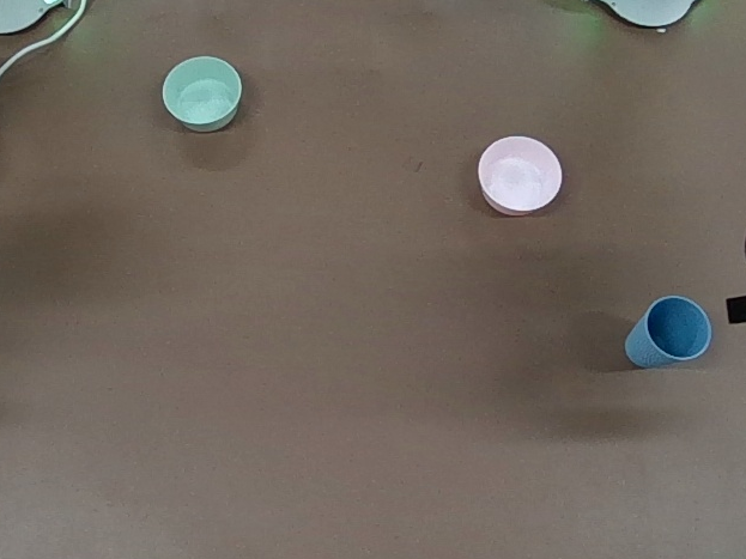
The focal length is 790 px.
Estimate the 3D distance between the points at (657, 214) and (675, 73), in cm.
25.5
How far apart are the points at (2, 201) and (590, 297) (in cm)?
88.0
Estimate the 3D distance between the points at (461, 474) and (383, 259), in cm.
32.0
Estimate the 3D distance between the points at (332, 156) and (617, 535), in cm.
65.9
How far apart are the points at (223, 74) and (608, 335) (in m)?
0.694
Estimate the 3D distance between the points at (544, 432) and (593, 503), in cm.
10.6
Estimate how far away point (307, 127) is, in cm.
122.7
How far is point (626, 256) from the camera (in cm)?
113.9
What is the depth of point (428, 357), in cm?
109.6
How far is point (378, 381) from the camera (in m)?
1.082
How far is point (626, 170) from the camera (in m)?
1.191
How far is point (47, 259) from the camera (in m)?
1.163
